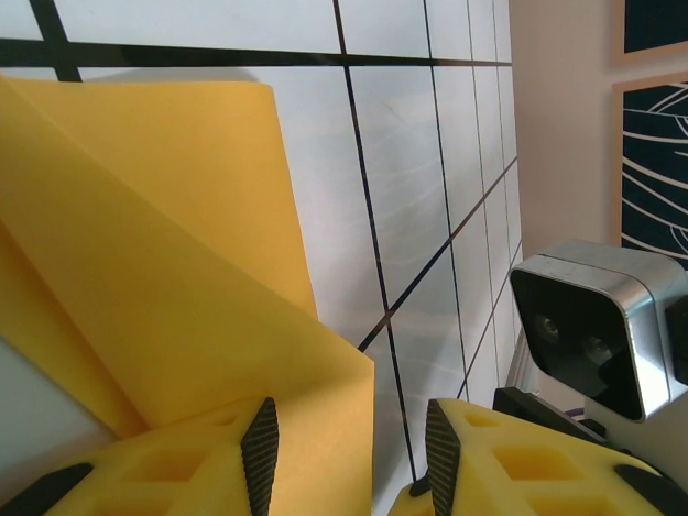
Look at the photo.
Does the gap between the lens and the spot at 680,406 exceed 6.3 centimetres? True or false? true
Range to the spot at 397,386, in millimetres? approximately 192 millimetres
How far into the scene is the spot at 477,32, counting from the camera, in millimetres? approximately 327 millimetres
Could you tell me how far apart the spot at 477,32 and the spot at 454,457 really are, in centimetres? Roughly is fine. approximately 34 centimetres
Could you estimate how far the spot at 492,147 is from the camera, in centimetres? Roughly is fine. approximately 38 centimetres
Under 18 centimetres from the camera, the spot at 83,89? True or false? true
